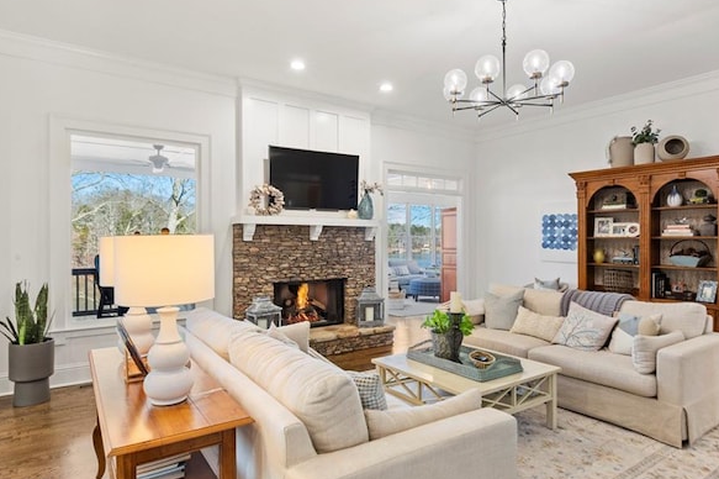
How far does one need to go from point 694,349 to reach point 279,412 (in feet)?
9.50

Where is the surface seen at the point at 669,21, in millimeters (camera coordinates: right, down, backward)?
(2521, -1771, -3647)

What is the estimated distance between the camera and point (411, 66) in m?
4.64

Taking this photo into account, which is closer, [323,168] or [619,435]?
[619,435]

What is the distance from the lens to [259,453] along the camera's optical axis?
1.71m

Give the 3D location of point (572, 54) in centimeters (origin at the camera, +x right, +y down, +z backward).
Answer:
(205, -177, -431)

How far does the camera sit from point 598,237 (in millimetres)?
5584

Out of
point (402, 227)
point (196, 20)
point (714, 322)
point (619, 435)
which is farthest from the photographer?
point (402, 227)

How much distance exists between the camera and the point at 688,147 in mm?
4828

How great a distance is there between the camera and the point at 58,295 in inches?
166

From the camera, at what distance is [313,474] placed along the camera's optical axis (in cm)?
144

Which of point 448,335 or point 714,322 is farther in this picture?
point 714,322

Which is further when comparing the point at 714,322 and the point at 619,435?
the point at 714,322

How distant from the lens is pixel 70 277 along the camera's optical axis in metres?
4.31

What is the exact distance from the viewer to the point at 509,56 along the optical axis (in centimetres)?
435

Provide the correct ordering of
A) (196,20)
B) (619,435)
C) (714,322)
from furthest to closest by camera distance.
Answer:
1. (714,322)
2. (196,20)
3. (619,435)

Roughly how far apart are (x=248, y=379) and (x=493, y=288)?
3.47m

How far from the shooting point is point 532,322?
164 inches

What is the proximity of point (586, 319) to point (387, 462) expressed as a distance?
2.84 m

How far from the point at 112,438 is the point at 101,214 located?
513 centimetres

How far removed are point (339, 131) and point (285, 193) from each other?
44.3 inches

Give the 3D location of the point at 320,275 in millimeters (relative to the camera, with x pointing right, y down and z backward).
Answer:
(-493, 458, -5656)

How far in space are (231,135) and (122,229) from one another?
2.12 metres
